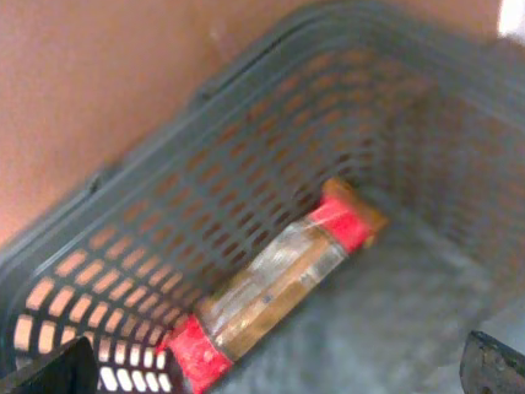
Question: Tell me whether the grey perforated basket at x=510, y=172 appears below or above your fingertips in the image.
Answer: above

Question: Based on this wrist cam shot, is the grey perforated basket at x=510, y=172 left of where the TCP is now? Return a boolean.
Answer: false

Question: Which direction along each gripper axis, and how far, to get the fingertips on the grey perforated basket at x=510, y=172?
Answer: 17.8 cm right; 3.3 cm down; 22.1 cm forward

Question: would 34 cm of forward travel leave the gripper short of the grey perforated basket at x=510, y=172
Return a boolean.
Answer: false

